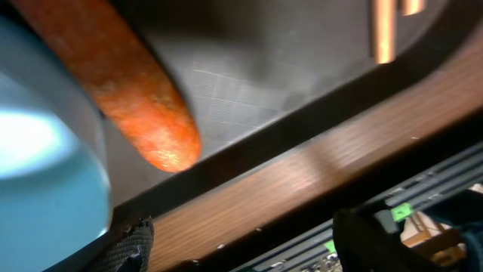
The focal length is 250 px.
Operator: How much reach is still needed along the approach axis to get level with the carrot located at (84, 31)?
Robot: Roughly 0.7 cm
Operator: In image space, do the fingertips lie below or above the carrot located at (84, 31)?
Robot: Below
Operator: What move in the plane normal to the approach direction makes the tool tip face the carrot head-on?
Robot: Left by 4.5 cm, up by 6.8 cm
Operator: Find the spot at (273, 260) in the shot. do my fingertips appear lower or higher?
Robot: Higher
